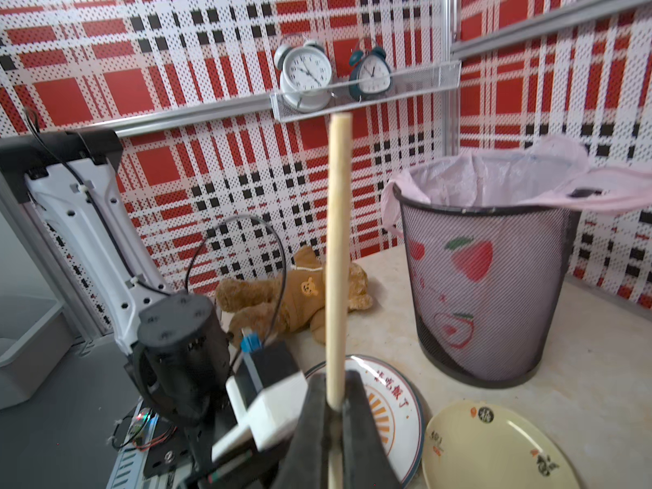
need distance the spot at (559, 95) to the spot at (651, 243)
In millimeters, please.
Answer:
301 mm
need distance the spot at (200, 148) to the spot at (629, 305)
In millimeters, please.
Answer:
909 mm
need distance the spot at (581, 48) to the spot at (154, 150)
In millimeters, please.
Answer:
854 mm
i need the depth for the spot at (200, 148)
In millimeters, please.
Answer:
631 mm
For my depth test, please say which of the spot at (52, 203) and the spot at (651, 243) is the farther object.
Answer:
The spot at (651, 243)
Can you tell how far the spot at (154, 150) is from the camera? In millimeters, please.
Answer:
607 mm
